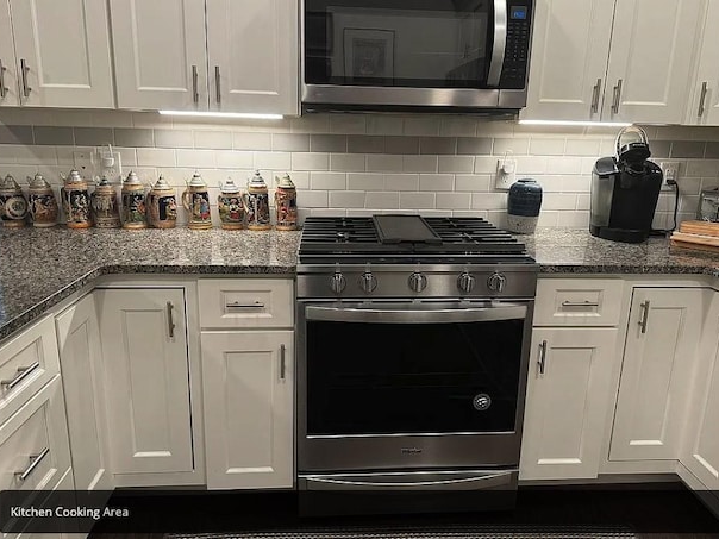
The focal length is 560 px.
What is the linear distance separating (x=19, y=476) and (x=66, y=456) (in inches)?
9.7

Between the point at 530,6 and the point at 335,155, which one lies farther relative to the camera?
the point at 335,155

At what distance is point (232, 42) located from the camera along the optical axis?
1903mm

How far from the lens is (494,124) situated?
233cm

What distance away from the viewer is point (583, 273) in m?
1.84

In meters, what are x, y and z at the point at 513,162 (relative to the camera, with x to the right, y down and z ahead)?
(0.65, -0.45, 2.36)

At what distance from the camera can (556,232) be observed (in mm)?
2381

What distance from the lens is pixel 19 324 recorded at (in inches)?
48.9

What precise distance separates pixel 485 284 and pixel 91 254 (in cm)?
128

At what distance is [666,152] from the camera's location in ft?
7.86

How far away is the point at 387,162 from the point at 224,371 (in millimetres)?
1090

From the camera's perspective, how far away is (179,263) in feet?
5.70

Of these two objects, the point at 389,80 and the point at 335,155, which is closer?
the point at 389,80

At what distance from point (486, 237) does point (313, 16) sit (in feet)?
3.12

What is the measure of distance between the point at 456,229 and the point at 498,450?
819 millimetres

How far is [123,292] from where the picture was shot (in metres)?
1.74

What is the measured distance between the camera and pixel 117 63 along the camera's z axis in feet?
6.22

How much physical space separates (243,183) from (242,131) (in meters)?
0.21

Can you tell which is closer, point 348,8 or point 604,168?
point 348,8

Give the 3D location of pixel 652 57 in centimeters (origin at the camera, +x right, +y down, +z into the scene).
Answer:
(107, -77, 202)

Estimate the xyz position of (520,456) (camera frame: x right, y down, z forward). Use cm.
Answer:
(57, 66, 198)
